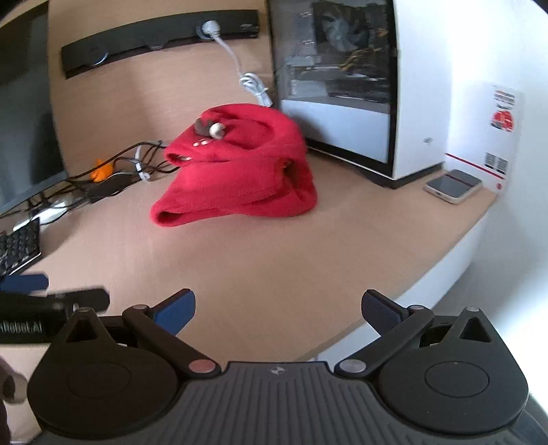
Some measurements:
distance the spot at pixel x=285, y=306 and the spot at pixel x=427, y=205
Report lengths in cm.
31.1cm

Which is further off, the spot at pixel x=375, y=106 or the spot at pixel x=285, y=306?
the spot at pixel x=375, y=106

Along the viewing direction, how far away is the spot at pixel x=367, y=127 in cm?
40.9cm

